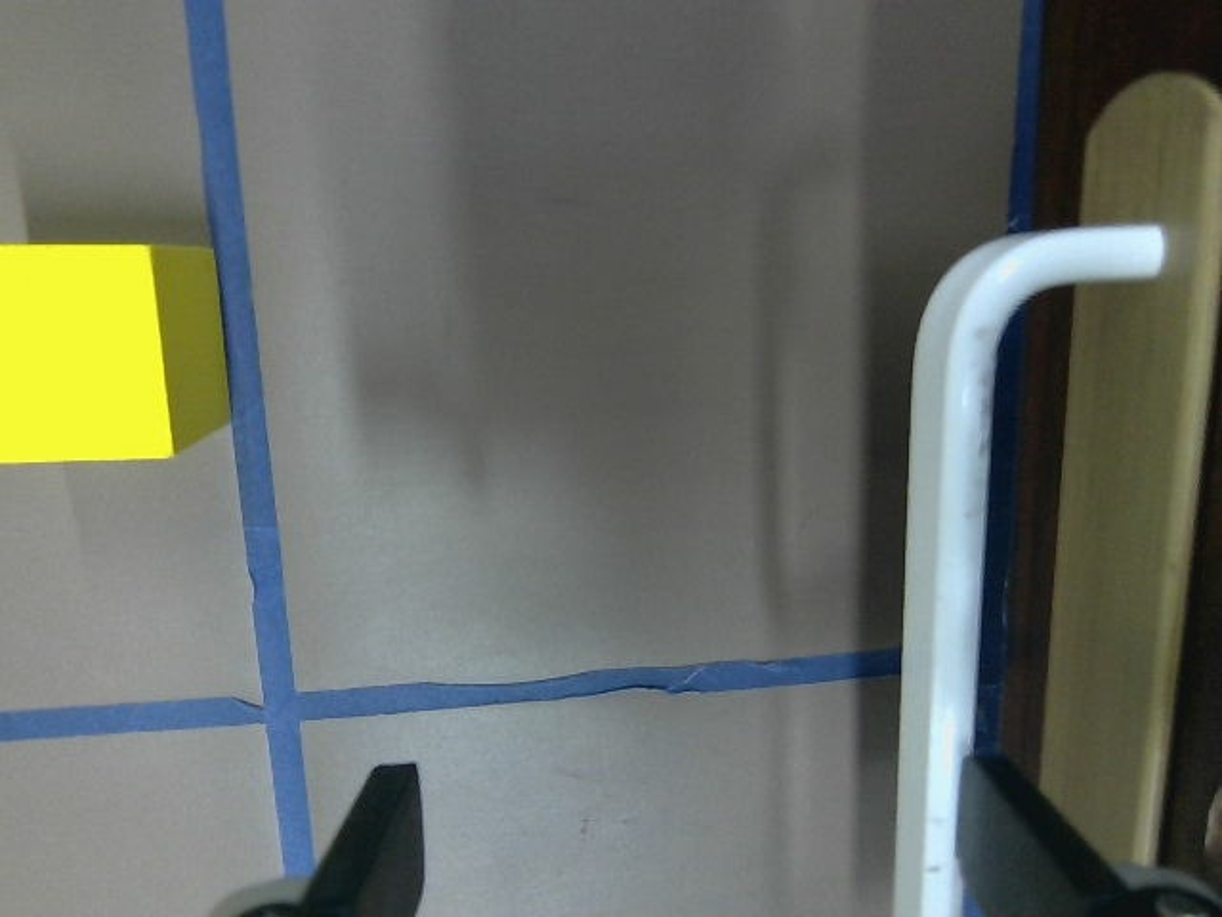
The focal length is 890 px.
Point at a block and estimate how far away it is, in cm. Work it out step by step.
Position in the image: (111, 344)
Edge pixels: (114, 245), (114, 459)
Size in the image = 459 - 245 = 214 px
True size ~ 5.0 cm
Depth = focal length * true size / size in the image = 890 * 5.0 / 214 = 20.8 cm
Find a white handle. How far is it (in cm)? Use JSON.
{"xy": [982, 291], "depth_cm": 12.4}
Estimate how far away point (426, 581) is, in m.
0.280
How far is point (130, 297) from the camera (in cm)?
20.6
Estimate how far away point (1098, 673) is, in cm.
19.7
